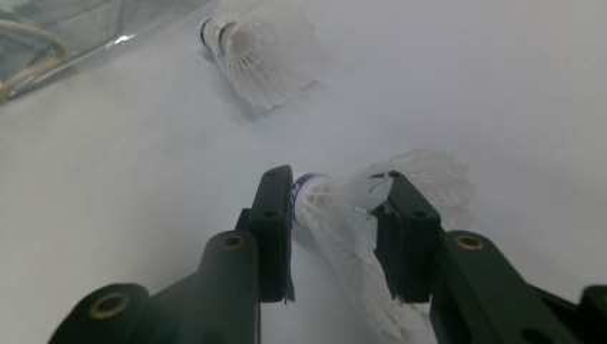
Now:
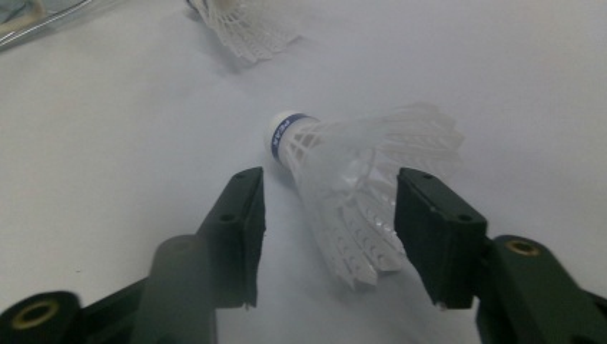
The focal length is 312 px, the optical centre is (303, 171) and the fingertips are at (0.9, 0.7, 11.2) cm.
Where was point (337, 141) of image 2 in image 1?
[348, 194]
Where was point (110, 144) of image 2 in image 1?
[132, 193]
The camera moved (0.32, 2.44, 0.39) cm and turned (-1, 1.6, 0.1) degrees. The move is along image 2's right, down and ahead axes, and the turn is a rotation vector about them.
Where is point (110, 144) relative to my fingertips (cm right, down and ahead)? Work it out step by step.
In image 1: (132, 193)
Lens distortion: small
Corrected for the turn = (132, 193) rotated by (1, -1.6, -0.1) degrees = (121, 188)
Parallax in y = 188 - 144 = 44 px
Pixels from centre = 188 - 171 = 17 px
Depth = (focal length * move down - pixels from centre * move ahead) / parallax = (312 * 2.44 - 17 * 0.39) / 44 = (761.28 - 6.63) / 44 = 754.65 / 44 = 17.2 cm
Right of the camera = (x - centre x) * depth / focal length = (110 - 303) * 17.2 / 312 = -10.6 cm
Down from the camera = (y - centre y) * depth / focal length = (144 - 171) * 17.2 / 312 = -1.5 cm
From the fingertips = (right, down, depth) - fingertips = (-10.6, -1.5, 17.2) - (0.9, 0.7, 11.2) = (-11.5, -2.2, 6.0) cm
Between the fingers? no
